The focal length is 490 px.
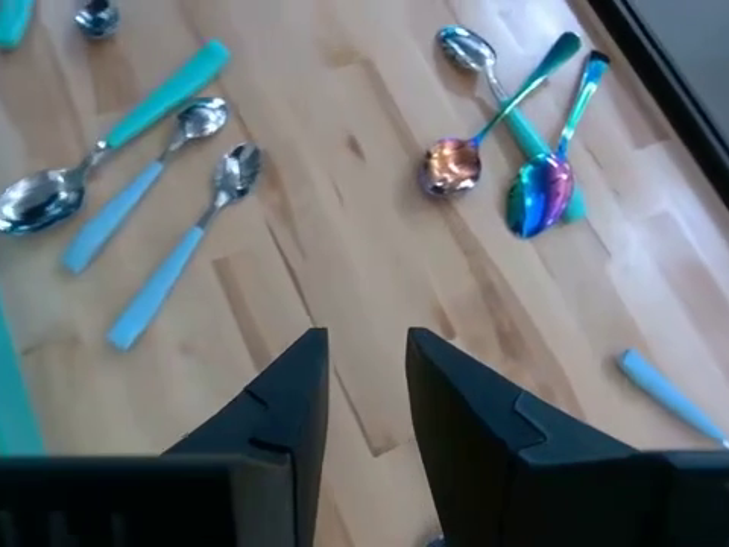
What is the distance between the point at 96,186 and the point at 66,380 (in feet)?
0.409

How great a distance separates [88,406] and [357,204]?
213 millimetres

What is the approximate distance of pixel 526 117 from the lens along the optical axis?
1.341ft

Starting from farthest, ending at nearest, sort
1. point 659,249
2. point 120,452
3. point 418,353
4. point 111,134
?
point 659,249 → point 111,134 → point 120,452 → point 418,353

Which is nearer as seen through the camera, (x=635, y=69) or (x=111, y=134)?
(x=111, y=134)

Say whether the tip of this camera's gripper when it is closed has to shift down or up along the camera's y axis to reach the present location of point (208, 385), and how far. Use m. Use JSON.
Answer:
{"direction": "down", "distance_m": 0.049}

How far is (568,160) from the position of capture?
1.333 ft

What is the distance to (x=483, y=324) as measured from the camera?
0.347 m

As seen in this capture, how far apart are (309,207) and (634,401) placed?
0.264m

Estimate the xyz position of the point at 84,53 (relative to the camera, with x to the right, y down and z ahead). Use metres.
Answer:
(-0.199, -0.156, 0.337)

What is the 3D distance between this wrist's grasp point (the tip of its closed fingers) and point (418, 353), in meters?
0.015

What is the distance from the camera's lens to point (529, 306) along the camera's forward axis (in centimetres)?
35.9

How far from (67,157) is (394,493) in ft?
0.981

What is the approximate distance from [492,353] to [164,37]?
12.90 inches

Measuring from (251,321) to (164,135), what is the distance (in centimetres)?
14.3

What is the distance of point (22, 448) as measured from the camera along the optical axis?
22.7 centimetres

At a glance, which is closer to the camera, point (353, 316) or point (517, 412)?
point (517, 412)

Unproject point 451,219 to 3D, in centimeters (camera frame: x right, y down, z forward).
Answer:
(6.3, -3.9, 36.6)

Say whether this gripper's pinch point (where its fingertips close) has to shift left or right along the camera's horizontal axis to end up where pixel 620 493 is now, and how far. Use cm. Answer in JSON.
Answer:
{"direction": "right", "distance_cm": 1.9}

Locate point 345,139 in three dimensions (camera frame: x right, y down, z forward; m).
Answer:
(-0.015, -0.099, 0.365)

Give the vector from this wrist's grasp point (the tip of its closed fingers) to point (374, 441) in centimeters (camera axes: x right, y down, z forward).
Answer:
(0.2, 8.5, 19.7)

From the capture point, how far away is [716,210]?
16.72 inches

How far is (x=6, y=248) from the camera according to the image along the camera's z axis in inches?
11.32

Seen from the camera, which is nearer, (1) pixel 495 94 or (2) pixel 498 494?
(2) pixel 498 494

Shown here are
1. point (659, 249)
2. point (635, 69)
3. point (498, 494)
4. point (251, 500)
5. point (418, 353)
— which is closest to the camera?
point (251, 500)

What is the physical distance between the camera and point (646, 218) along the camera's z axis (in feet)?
1.331

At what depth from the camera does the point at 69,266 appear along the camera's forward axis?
0.288m
